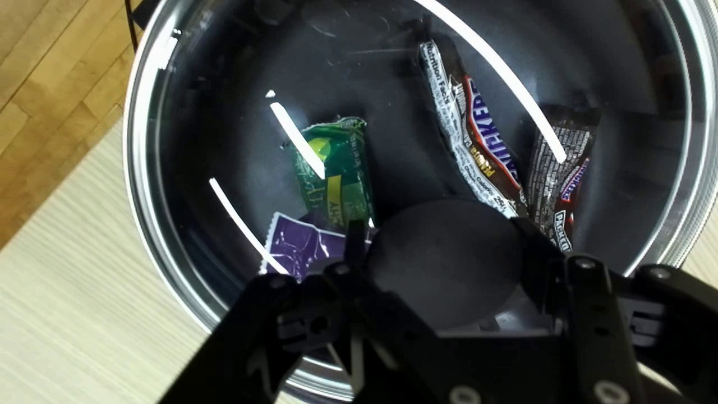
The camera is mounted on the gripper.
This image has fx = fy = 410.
[request] Say the depth of the black knob at [442, 263]. Report lengths in m. Answer in a sentence.
[reply] Relative to the camera, the black knob at [442, 263] sits at a depth of 0.145 meters.
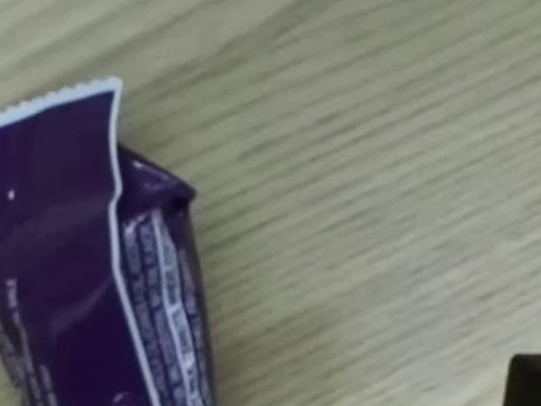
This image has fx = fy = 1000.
[request] Say the depth of the bar at [81, 353]. Report lengths in m. Answer in a sentence.
[reply] Relative to the camera, the bar at [81, 353] sits at a depth of 0.160 meters.
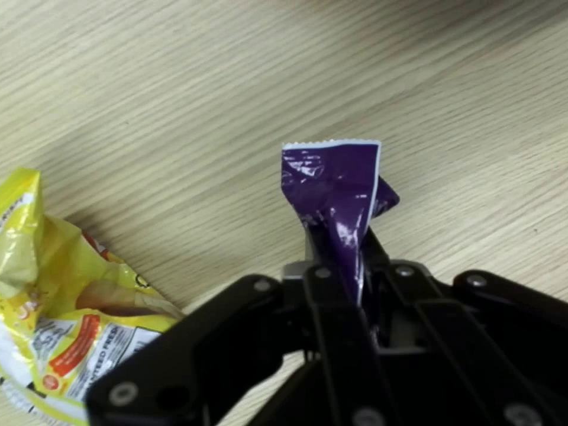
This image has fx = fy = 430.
[request] Say the depth of the crumpled yellow bag at [67, 307]. Report lengths in m. Answer in a sentence.
[reply] Relative to the camera, the crumpled yellow bag at [67, 307] sits at a depth of 0.203 meters.
